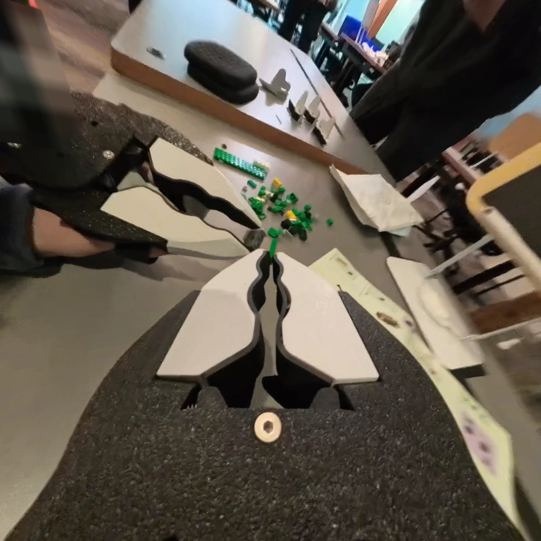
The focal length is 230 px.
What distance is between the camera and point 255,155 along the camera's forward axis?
46.0cm

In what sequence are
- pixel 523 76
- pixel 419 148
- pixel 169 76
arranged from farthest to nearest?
pixel 419 148 → pixel 523 76 → pixel 169 76

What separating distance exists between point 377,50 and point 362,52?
603 millimetres

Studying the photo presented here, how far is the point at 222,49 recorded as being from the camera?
50.8cm

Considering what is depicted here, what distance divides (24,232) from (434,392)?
0.236 m

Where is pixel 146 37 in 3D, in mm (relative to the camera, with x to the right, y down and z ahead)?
(-249, -468, 456)

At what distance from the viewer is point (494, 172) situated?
394 mm

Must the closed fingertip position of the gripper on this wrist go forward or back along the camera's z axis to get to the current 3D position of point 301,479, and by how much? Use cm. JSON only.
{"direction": "back", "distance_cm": 10.1}

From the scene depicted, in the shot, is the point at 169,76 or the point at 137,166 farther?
the point at 169,76

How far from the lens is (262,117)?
0.501 metres

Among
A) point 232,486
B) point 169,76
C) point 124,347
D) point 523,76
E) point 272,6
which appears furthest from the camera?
point 272,6

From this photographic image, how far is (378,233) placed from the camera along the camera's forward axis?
532mm

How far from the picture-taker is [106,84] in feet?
1.195

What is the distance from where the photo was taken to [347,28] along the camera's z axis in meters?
2.974

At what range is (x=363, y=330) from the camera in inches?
3.06

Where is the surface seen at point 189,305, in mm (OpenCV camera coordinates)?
(-31, 13, 87)

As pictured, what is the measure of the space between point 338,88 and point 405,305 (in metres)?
4.097

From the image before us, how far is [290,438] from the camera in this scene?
0.157 ft

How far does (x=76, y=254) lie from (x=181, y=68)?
48.3 centimetres

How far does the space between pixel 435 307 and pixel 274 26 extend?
477.0 centimetres

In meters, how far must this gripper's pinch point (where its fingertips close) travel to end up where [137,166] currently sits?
0.116

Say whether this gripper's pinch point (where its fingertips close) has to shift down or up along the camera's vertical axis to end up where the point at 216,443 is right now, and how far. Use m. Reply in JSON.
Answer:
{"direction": "down", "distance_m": 0.045}

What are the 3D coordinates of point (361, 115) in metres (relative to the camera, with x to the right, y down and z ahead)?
(0.360, -0.615, 0.903)

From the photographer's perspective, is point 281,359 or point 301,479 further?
point 281,359

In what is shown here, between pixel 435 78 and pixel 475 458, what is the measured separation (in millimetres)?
914

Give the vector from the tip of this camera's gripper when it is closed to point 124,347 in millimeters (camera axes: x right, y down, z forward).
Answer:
(-120, 73, 44)

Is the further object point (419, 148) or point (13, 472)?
point (419, 148)
